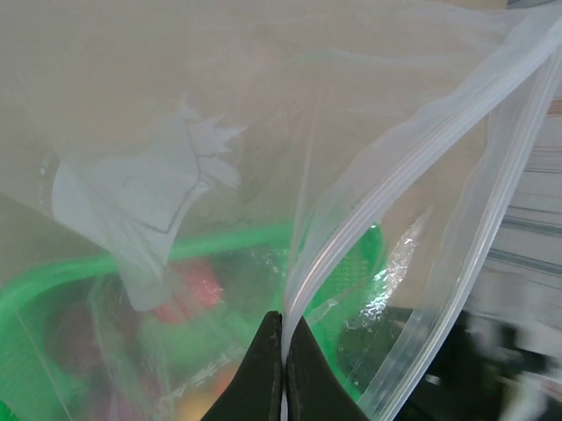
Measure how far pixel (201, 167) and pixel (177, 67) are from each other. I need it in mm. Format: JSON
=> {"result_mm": 101}
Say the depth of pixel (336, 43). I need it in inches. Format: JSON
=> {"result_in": 16.9}
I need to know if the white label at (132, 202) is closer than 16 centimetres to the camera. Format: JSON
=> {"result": false}
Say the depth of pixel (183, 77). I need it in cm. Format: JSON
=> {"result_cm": 33.5}
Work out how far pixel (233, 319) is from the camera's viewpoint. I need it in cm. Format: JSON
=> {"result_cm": 38.8}
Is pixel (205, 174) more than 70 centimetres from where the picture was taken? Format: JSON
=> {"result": false}
